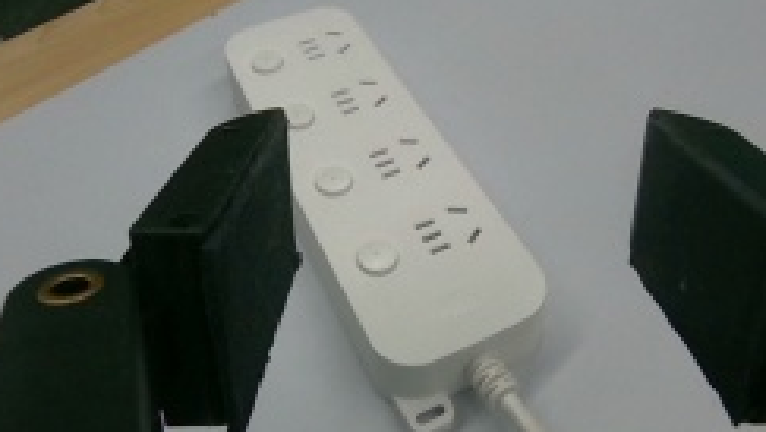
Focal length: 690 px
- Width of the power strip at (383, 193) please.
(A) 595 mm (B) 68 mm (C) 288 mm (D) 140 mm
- (B)
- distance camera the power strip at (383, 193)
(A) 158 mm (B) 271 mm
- (B)
